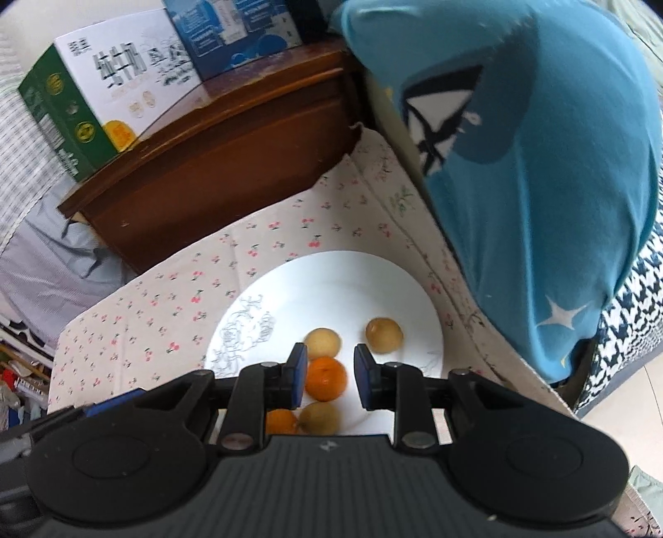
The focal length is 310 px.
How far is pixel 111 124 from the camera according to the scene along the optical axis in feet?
0.942

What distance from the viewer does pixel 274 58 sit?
0.359m

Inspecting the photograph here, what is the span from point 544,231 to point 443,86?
78mm

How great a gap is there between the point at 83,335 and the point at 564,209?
0.575 metres

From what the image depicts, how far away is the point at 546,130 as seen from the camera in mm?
67

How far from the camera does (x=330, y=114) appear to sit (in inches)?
12.97

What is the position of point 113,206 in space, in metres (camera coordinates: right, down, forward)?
(-0.325, -0.109, 0.377)

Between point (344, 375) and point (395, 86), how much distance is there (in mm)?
208

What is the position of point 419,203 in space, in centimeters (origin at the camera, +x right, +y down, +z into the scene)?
(6.8, -5.6, 21.9)

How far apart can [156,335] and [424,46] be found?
379 millimetres

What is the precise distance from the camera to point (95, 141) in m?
0.285

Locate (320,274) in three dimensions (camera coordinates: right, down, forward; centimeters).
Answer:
(-0.8, -0.4, 29.7)

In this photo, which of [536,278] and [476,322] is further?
[476,322]

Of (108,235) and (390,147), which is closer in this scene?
(390,147)

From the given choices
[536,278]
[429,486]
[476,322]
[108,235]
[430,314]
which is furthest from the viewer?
[108,235]

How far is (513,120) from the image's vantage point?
76mm

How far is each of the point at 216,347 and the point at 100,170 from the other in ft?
0.974

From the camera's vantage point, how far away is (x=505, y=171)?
0.300ft

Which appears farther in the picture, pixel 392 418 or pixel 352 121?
pixel 352 121

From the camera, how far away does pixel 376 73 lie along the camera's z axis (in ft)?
0.691

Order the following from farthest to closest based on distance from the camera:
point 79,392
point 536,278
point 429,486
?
point 79,392 > point 536,278 > point 429,486

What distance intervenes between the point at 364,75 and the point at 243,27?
0.943 ft

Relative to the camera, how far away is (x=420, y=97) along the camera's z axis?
0.476 feet
